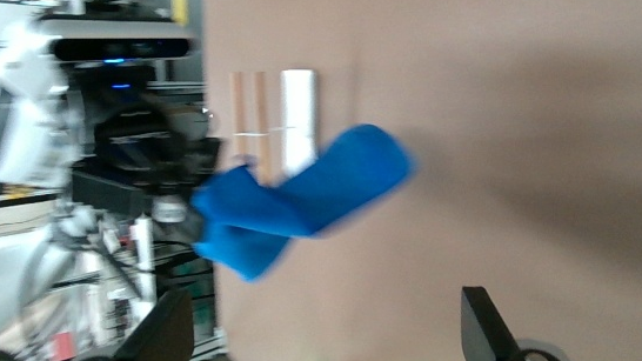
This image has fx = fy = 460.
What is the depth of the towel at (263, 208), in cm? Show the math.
True size ≈ 22.1 cm
Opposite edges: (198, 252), (382, 130)
Size in the image = √((382 - 198)² + (252 - 130)²) = 221 px
Depth = focal length · true size / size in the image = 460 · 22.1 / 221 = 46.0 cm
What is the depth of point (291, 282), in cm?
105.2
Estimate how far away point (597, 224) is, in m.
0.48
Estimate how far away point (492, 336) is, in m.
0.12
